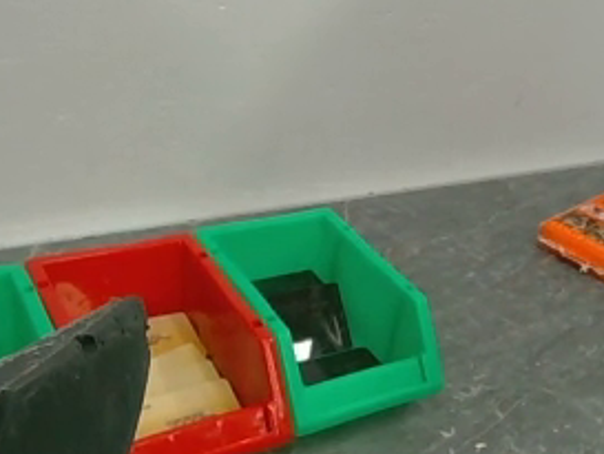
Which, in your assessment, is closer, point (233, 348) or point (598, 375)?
point (233, 348)

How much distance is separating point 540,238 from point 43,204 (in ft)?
1.551

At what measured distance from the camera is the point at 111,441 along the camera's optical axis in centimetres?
13.4

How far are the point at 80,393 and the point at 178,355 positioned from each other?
0.519 meters

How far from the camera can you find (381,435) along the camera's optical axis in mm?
610

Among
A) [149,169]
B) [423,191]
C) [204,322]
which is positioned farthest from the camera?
[423,191]

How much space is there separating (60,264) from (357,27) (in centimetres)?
38.8

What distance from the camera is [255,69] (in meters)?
0.827

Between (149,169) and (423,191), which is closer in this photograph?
(149,169)

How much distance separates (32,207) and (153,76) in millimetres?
158

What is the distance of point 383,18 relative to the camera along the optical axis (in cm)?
86.0

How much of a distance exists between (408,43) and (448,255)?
8.93 inches

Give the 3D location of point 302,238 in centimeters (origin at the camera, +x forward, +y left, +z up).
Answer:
(71.0, -0.1, -0.9)

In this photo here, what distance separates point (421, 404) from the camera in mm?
642

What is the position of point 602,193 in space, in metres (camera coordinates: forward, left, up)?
(0.985, -0.353, 0.039)

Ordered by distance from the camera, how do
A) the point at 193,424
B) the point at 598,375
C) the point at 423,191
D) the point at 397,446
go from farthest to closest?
1. the point at 423,191
2. the point at 598,375
3. the point at 397,446
4. the point at 193,424

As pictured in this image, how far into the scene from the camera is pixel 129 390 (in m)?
0.142

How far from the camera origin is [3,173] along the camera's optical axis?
773mm

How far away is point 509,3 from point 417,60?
0.412 ft

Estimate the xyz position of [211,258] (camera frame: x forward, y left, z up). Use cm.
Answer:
(64.0, 6.4, -2.2)

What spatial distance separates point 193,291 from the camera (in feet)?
2.153

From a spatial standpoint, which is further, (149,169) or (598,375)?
(149,169)

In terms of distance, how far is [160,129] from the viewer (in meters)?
0.816
